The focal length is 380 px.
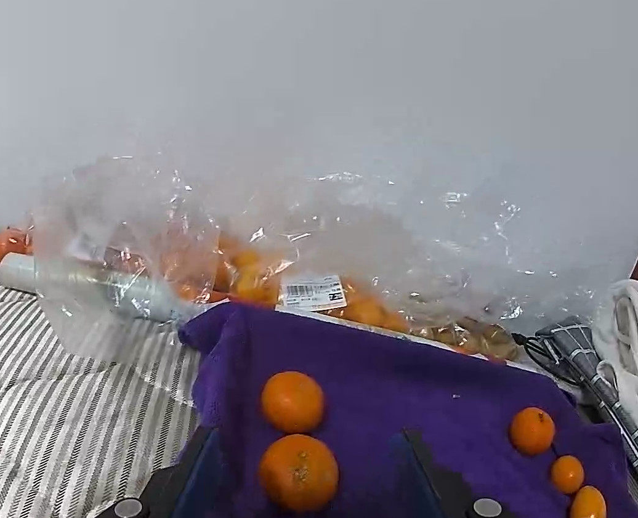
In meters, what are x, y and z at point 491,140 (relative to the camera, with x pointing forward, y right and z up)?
(0.422, 0.210, 0.156)

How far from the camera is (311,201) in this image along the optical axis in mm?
389

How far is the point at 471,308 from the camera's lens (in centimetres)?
38.7

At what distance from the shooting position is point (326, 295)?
345mm

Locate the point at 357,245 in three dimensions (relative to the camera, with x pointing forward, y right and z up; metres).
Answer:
(0.380, 0.038, 0.014)

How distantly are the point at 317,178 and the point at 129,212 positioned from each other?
194 millimetres

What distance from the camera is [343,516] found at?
6.44 inches

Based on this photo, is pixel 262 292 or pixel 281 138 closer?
pixel 262 292

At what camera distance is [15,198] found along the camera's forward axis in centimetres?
35.0

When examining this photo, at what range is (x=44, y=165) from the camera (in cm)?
34.6

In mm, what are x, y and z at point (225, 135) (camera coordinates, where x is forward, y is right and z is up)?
(376, -96, 132)

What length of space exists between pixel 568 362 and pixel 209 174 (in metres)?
0.471

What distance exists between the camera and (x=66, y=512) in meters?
0.117

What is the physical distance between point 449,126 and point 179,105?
0.297 metres

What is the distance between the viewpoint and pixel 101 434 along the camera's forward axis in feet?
0.550

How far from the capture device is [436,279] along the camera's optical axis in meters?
0.390

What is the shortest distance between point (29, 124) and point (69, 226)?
0.644 ft

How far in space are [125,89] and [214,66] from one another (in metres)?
0.097

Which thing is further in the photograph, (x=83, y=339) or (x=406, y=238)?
(x=406, y=238)

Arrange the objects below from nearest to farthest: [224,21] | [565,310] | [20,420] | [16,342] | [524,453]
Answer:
1. [20,420]
2. [16,342]
3. [524,453]
4. [224,21]
5. [565,310]

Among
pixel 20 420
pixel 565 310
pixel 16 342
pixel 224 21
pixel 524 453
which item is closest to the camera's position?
pixel 20 420

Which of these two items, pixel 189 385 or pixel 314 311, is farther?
pixel 314 311

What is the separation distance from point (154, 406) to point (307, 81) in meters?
0.336
